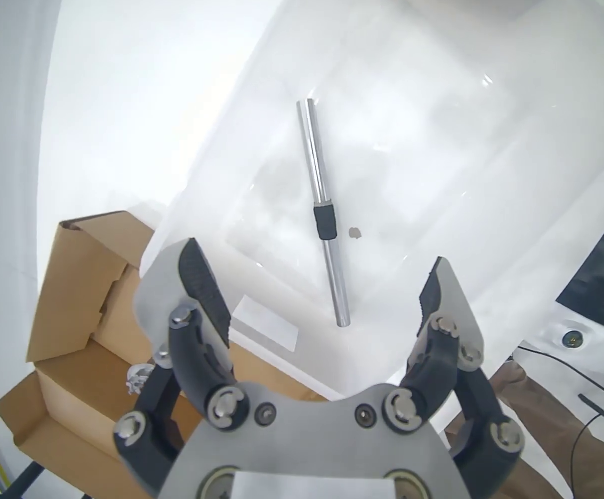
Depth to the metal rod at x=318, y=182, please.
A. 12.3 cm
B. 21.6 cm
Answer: B. 21.6 cm
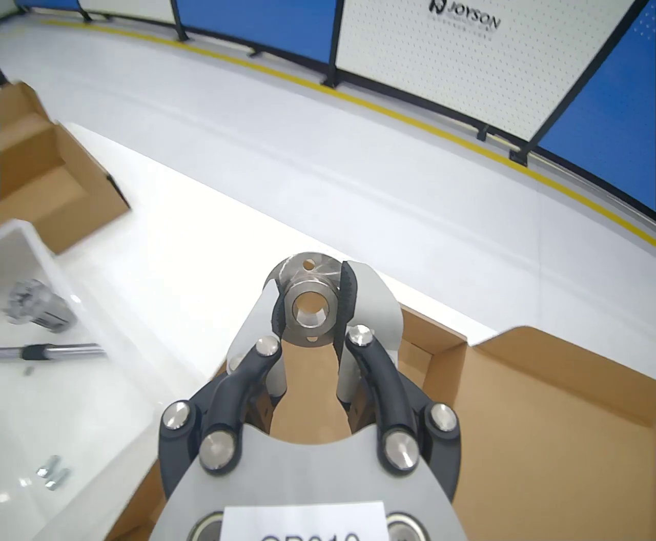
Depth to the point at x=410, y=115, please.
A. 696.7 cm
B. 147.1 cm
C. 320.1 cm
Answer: B. 147.1 cm
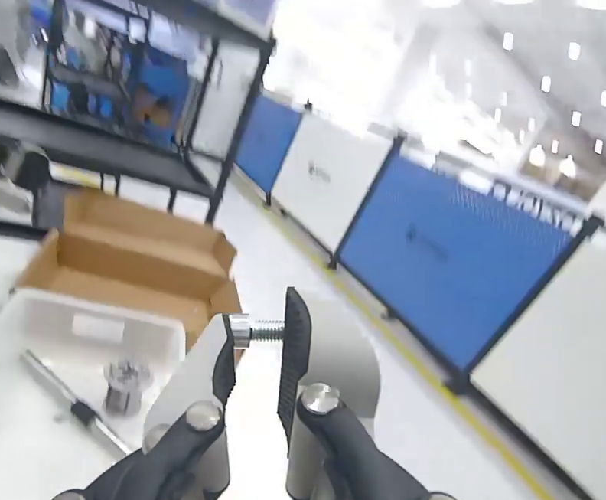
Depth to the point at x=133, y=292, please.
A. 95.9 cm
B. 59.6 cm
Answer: B. 59.6 cm
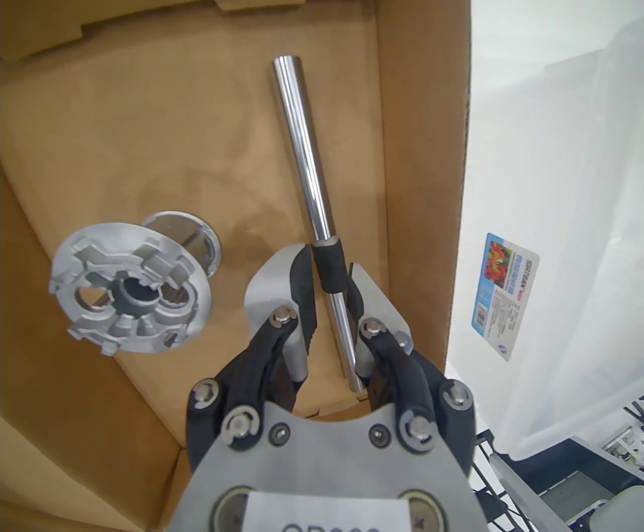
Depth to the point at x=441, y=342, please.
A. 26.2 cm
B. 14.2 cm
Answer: B. 14.2 cm
